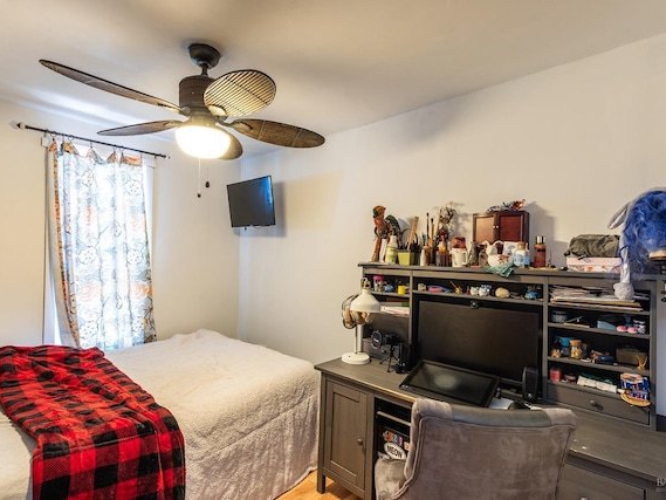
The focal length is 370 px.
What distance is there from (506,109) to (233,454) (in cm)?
251

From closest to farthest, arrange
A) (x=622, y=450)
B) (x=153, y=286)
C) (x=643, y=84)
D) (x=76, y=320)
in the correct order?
(x=622, y=450), (x=643, y=84), (x=76, y=320), (x=153, y=286)

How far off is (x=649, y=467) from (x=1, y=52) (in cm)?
347

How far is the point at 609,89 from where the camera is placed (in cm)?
189

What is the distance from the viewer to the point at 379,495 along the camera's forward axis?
1.58 m

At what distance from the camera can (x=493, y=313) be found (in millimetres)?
2047

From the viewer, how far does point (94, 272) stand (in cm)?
291

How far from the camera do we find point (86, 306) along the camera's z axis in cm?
286

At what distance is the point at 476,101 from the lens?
234 centimetres

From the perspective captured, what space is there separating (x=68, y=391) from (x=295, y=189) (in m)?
2.27

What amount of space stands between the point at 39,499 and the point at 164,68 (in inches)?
82.7

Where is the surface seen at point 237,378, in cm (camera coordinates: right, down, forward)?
(-62, 82, 234)

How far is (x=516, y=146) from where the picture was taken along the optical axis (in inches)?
85.5

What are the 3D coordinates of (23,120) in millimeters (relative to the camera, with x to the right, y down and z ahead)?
(-2264, -949, 2637)

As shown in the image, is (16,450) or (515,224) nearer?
(16,450)

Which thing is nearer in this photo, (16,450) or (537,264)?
(16,450)

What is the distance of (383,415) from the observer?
2004 millimetres

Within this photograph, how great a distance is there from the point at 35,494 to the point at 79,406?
1.53 feet

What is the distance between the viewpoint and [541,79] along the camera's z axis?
6.88 feet

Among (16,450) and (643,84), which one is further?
(643,84)

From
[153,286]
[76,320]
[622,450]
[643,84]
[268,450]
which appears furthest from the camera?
[153,286]

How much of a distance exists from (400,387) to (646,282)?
3.94 ft

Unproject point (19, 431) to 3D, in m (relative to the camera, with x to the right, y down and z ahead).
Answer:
(-1.41, 0.81, 1.61)
